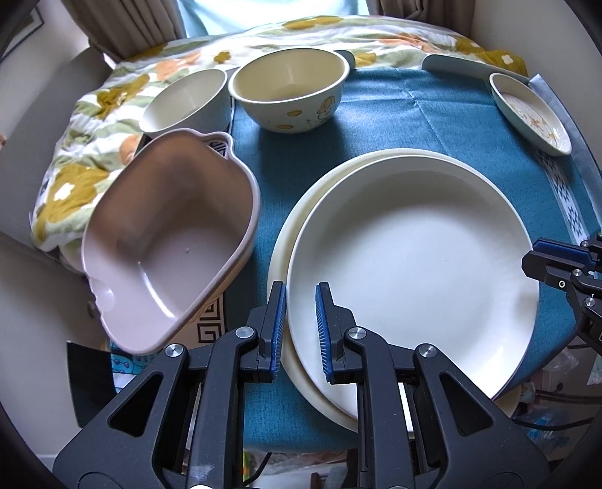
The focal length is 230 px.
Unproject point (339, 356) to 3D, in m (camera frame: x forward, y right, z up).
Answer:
(0.068, 0.013, -0.041)

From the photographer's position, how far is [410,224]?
14.2 centimetres

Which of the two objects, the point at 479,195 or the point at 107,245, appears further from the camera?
the point at 107,245

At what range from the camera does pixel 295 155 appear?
20.5cm

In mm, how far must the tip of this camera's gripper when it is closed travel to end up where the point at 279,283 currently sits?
26

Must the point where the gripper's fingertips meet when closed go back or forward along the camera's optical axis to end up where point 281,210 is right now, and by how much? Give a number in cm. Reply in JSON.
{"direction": "forward", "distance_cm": 5.4}

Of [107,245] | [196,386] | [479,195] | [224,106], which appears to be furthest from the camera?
[224,106]

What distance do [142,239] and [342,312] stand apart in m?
0.195

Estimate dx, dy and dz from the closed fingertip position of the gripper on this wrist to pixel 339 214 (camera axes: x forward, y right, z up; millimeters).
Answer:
(8, 23, 45)

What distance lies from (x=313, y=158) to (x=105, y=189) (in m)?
0.548

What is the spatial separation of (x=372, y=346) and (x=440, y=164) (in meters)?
0.129

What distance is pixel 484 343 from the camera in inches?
3.98

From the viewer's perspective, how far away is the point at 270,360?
0.067 meters

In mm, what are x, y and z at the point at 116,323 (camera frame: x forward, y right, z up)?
(110, -124, -62)

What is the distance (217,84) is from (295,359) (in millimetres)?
281

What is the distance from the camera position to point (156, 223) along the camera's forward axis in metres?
0.191

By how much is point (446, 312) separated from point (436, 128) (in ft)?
0.614

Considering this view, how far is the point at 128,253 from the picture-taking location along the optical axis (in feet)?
0.564

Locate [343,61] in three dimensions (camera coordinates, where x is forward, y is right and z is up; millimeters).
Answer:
(174, 40, 160)

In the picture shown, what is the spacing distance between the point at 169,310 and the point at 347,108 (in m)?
0.263

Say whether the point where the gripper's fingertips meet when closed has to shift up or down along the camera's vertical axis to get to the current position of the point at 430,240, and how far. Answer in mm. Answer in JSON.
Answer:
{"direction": "up", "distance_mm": 29}

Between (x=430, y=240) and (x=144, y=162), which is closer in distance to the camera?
(x=430, y=240)

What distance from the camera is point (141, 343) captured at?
0.103 metres

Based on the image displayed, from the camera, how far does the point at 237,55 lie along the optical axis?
631 mm

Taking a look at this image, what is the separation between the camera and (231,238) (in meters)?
0.179

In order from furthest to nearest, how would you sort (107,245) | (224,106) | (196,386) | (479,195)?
(224,106) → (107,245) → (479,195) → (196,386)

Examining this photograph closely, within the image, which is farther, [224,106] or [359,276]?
[224,106]
